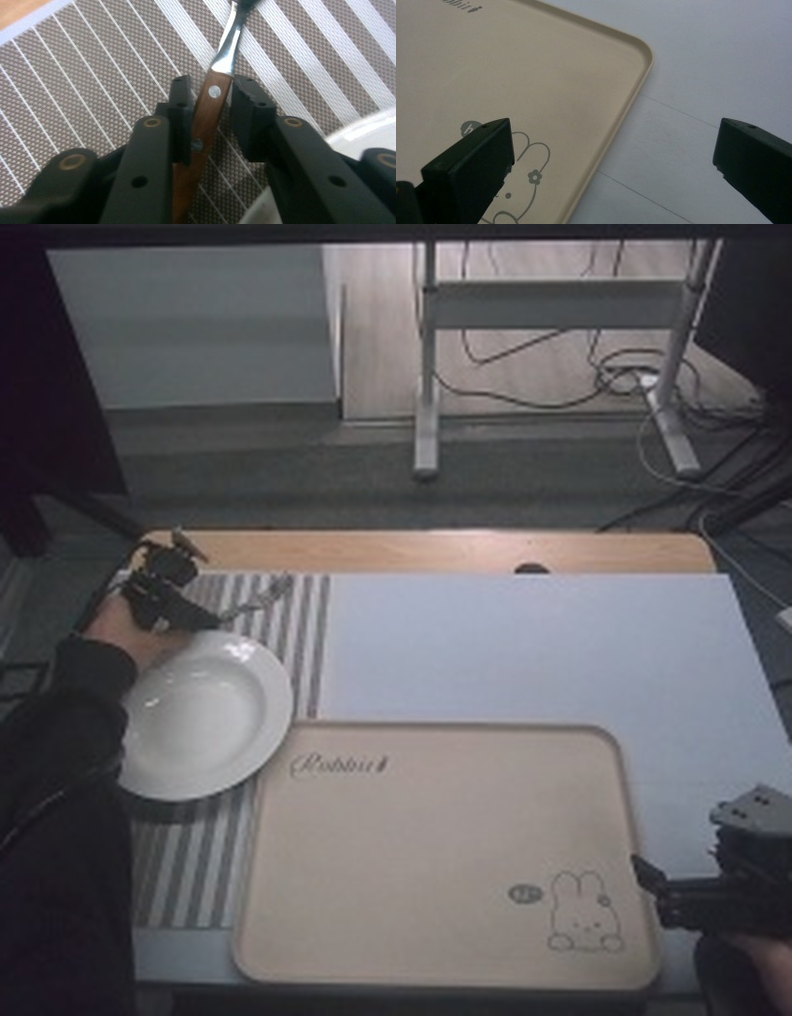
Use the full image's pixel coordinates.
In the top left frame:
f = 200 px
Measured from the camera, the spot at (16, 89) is 111 mm away.
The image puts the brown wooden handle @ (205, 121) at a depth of 98 mm.
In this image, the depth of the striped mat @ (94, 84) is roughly 112 mm.
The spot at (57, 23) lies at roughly 114 mm from the camera.
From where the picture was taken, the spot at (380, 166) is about 59 mm away.
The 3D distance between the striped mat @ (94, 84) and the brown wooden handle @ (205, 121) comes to 66 mm.
